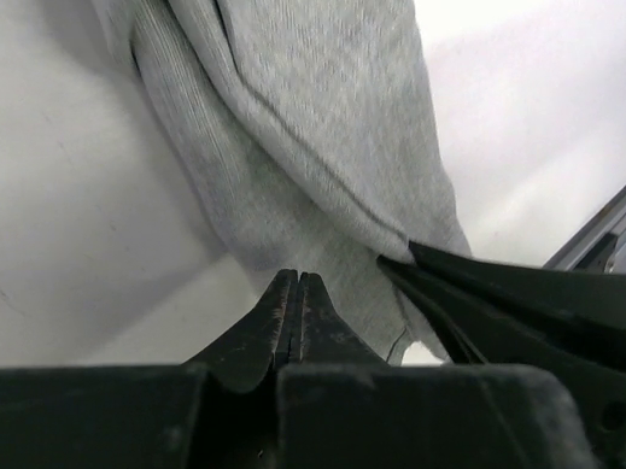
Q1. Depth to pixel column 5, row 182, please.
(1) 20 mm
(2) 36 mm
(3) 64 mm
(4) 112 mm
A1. 4

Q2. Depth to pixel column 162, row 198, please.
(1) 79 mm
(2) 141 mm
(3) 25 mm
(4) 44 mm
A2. 2

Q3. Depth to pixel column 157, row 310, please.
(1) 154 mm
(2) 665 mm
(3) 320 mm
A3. 1

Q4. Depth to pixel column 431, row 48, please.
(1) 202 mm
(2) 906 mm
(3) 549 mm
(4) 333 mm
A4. 1

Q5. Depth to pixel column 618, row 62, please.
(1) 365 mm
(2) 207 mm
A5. 1

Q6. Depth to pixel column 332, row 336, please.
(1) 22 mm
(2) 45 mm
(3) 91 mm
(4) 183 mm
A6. 3

